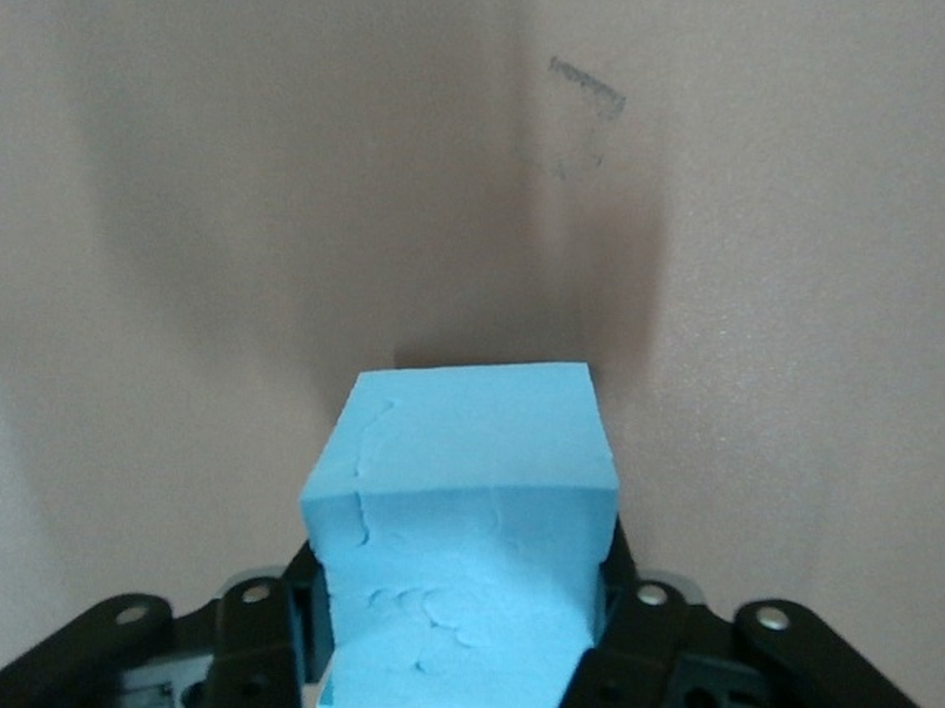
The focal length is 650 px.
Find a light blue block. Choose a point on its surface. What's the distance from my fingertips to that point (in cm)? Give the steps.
Where the fingertips would meet: pixel (472, 559), depth ≈ 16.4 cm
Light blue block: pixel (461, 492), depth ≈ 11.6 cm
Ahead = object depth - fingertip depth = 11.6 - 16.4 = -4.8 cm
Right of the fingertips ≈ 0.1 cm
Down from the fingertips ≈ -3.1 cm
Total distance = √(ahead² + right² + down²) = √((-4.8)² + 0.1² + (-3.1)²) = 5.7 cm
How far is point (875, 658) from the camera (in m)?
0.195
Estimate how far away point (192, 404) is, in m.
0.187
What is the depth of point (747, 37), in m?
0.144
